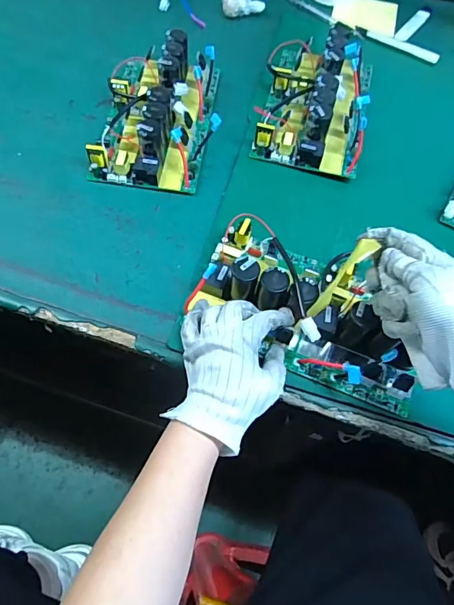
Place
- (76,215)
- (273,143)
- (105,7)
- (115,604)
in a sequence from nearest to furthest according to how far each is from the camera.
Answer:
1. (115,604)
2. (76,215)
3. (273,143)
4. (105,7)

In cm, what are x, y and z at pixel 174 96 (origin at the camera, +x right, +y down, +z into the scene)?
(-7.3, -28.1, 57.3)

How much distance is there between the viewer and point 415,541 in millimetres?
538

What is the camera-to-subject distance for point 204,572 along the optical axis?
0.738 m

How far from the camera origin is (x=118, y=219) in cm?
50.3

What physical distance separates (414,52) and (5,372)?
3.638 ft

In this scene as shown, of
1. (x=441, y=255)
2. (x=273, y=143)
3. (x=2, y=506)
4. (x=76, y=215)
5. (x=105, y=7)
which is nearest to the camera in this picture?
(x=441, y=255)

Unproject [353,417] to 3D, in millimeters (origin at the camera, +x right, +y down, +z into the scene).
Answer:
(126, 116, 423)

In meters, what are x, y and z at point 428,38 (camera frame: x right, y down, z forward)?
(0.333, -0.438, 0.721)

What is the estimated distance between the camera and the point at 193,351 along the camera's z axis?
40.2 cm

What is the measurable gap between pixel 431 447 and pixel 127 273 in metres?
0.365

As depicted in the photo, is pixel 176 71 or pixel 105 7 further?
pixel 105 7

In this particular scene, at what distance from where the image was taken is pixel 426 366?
359mm

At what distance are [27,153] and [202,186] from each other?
0.768 ft

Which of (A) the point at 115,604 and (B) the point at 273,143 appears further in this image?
(B) the point at 273,143

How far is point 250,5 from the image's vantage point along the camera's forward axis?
0.706 metres

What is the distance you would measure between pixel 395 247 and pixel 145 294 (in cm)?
25.8

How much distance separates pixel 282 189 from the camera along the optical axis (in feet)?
1.863

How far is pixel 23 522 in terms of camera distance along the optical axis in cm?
96.6

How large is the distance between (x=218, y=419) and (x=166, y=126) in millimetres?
387

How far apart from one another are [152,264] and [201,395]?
183mm

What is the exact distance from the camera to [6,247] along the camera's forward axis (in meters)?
0.476

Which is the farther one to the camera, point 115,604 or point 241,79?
point 241,79
